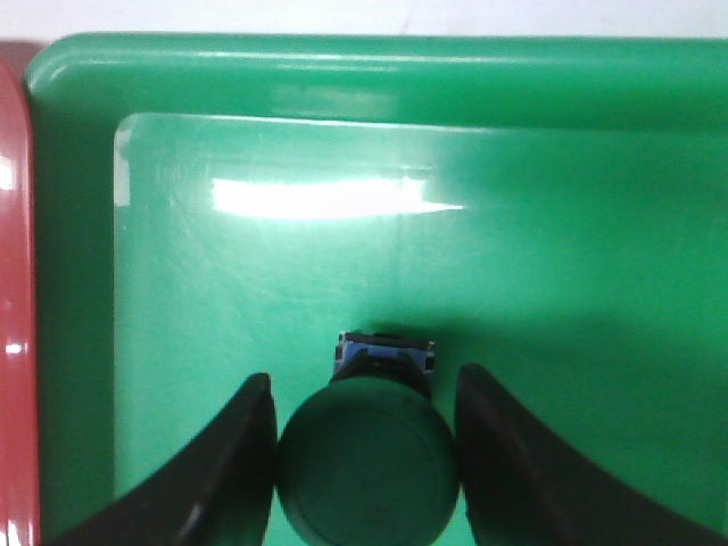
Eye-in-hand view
1. Work out how far the point at (313, 157) is from the point at (241, 407).
Options: 0.401 m | 0.210 m | 0.057 m | 0.110 m
0.110 m
2. Depth estimate for the green button seen at (366, 466), please.
Options: 0.180 m | 0.525 m | 0.106 m | 0.308 m
0.106 m
3. What is the direct line distance between the green button seen at (366, 466) and the point at (199, 309)?
Options: 0.114 m | 0.249 m | 0.052 m | 0.024 m
0.114 m
4. Which of the point at (275, 229) and the point at (102, 519) is the camera farther from?
Options: the point at (275, 229) | the point at (102, 519)
the point at (275, 229)
5. For my depth test, please say which of the point at (241, 407) and the point at (199, 309) is the farther object.
Options: the point at (241, 407) | the point at (199, 309)
the point at (199, 309)
6. Tell me how far into the scene the point at (387, 162) sits, measured from the camera.
Options: 0.183 m | 0.045 m | 0.368 m | 0.091 m
0.183 m
7. Can you tell how far the point at (313, 157) is from the camera?
Options: 0.399 m | 0.188 m
0.188 m
